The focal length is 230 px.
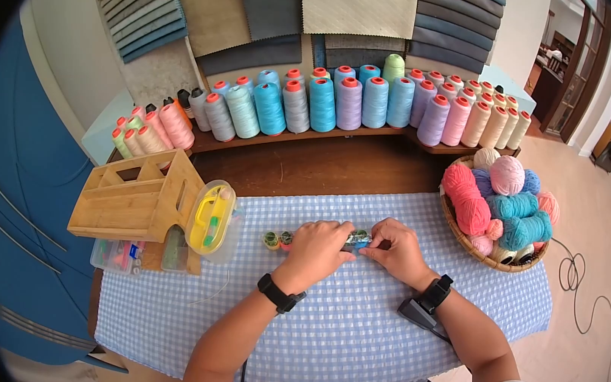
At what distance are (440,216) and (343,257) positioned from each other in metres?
0.239

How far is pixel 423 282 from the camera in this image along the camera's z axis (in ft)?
1.033

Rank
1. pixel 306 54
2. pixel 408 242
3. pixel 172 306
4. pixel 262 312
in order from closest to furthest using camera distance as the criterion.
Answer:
pixel 262 312 < pixel 408 242 < pixel 172 306 < pixel 306 54

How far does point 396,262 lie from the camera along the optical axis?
339 mm

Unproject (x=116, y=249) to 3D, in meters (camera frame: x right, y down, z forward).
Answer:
(-0.438, 0.127, 0.391)

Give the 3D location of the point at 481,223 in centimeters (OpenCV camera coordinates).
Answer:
(28.7, 5.0, 29.7)

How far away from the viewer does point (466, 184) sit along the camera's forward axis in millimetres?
338

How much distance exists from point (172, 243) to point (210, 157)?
0.921 ft

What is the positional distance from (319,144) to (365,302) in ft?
1.287

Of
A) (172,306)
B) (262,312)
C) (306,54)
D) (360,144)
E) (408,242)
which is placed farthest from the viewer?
(360,144)

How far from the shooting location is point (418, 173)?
519 mm

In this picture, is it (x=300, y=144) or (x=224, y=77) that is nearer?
(x=224, y=77)

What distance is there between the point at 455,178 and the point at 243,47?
0.504 meters

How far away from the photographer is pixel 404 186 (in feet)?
1.620

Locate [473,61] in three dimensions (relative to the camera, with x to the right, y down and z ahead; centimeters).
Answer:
(40.0, -31.9, 38.6)

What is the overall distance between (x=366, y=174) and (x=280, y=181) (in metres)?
0.197

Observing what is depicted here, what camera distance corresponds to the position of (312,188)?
0.506 m

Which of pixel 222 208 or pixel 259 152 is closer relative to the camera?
pixel 222 208

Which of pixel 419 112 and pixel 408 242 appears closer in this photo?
pixel 408 242

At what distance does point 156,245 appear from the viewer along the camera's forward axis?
43.9 centimetres

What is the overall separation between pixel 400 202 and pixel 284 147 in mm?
315

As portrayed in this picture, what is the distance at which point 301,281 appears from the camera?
30.5cm

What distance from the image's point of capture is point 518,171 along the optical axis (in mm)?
280
